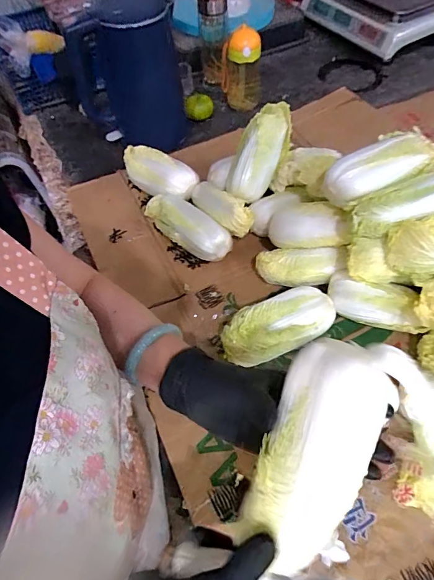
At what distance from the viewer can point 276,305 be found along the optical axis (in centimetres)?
48.8

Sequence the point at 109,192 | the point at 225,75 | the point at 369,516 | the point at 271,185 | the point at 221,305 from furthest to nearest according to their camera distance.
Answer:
the point at 225,75
the point at 109,192
the point at 271,185
the point at 221,305
the point at 369,516

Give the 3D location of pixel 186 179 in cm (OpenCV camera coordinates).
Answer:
(-5.2, -19.3, 64.2)

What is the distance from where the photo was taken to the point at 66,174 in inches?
30.27

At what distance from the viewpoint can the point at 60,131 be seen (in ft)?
2.84

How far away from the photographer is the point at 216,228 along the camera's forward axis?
57.9 cm

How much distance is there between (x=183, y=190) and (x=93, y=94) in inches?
16.60

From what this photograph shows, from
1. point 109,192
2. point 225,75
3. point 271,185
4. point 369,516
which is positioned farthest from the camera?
point 225,75

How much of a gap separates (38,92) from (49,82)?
0.115 ft

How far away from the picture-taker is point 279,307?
48.6 cm

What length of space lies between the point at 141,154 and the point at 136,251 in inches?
7.12

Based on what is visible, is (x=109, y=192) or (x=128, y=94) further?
(x=128, y=94)

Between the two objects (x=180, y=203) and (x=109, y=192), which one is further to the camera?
(x=109, y=192)

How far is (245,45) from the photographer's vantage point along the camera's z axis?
0.73 metres

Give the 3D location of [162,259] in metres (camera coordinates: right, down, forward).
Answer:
(-0.093, -0.051, 0.626)

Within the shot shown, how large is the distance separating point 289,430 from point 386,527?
0.28 m

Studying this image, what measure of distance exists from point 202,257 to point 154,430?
274 mm

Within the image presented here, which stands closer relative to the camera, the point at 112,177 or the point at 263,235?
the point at 263,235

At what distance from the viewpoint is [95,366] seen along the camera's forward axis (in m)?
0.27

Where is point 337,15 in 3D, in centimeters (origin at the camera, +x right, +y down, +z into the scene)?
(31.0, -70.6, 94.7)

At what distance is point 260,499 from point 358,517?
0.755 feet

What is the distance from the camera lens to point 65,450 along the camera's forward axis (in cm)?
22.4

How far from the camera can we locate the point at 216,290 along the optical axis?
1.925 feet
